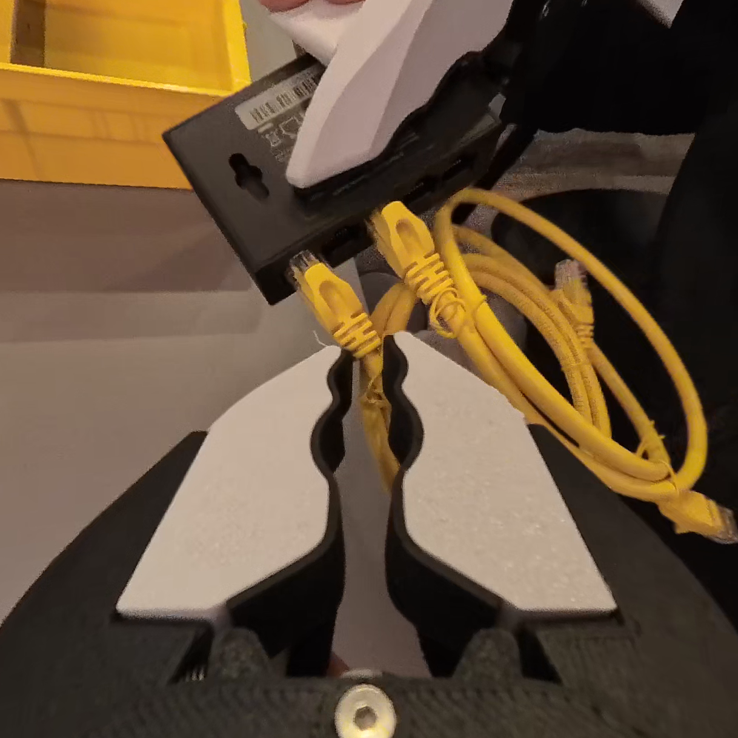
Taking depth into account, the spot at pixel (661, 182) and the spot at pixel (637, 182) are 11.7 centimetres apart.
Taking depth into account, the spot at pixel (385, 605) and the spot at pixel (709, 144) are 35.0 centimetres apart.
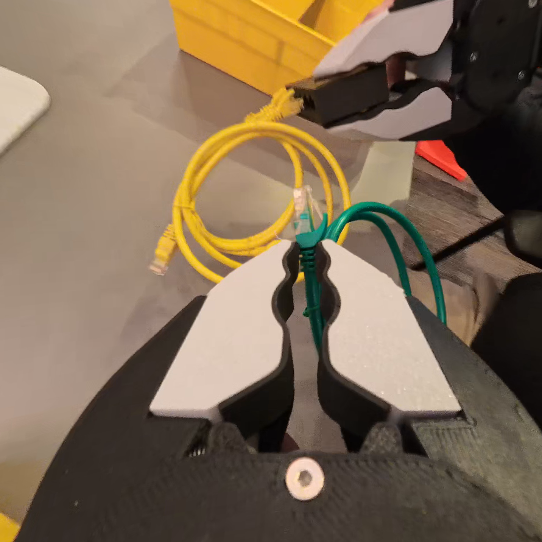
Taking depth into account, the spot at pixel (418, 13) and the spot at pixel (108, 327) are 31.2 centimetres apart.
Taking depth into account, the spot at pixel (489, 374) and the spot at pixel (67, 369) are 27.6 centimetres apart.
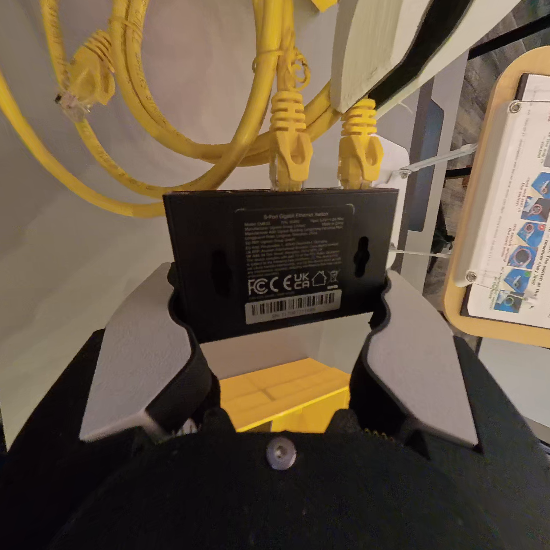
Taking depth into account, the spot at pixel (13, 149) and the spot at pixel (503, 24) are 367.2 centimetres apart.
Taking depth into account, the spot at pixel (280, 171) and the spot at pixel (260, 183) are 23.4 centimetres apart.
